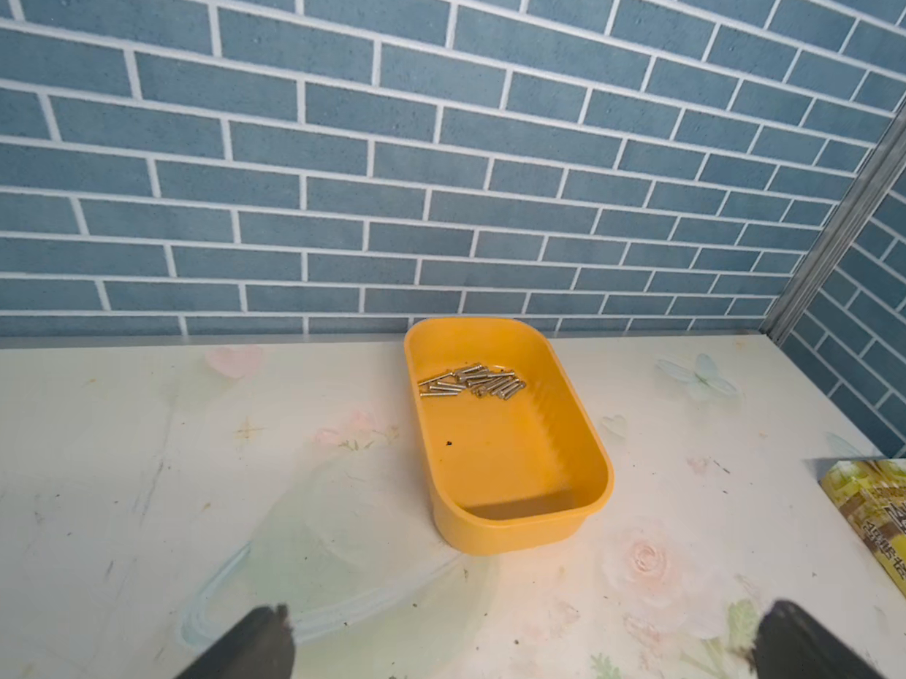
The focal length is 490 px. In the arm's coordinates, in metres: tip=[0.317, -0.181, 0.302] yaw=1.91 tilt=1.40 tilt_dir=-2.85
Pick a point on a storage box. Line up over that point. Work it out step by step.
Storage box: at (519, 470)
Where the gripper would land: below the picture
Error right in the picture ≈ 0.079 m
Error up in the picture ≈ 0.273 m
Picture right, in the arm's axes = (cos(yaw), sin(yaw)) = (cos(1.91), sin(1.91)) = (-0.333, 0.943)
Picture up, in the arm's axes = (-sin(yaw), cos(yaw)) = (-0.943, -0.333)
Move = error right · picture right + error up · picture up = 0.079 · (-0.333, 0.943) + 0.273 · (-0.943, -0.333) = (-0.284, -0.016) m
Target = tip + move = (0.317, -0.181) + (-0.284, -0.016) = (0.033, -0.197) m
Distance to move = √((-0.284)² + (-0.016)²) = 0.284 m
Lined up before the move (within 0.02 m)? 0.284 ≥ 0.02, so no
